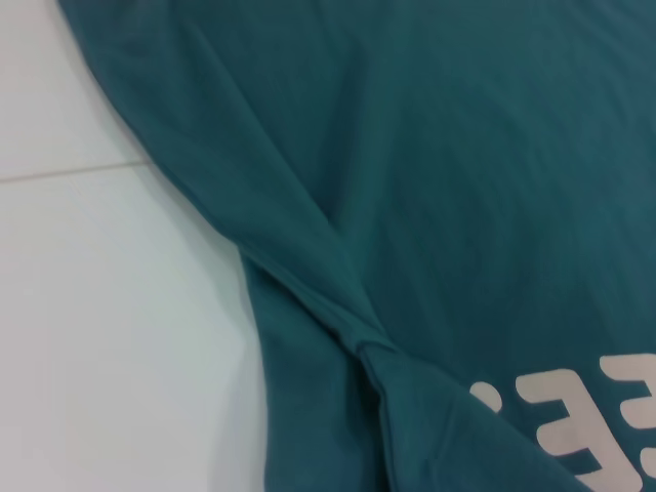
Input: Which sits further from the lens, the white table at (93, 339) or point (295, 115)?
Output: point (295, 115)
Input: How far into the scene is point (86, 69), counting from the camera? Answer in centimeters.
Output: 33.0
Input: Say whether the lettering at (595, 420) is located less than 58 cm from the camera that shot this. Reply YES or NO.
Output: YES
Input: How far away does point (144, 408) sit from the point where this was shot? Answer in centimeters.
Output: 22.4
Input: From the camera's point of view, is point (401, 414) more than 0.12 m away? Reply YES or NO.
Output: YES
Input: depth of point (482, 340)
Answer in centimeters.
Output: 26.0
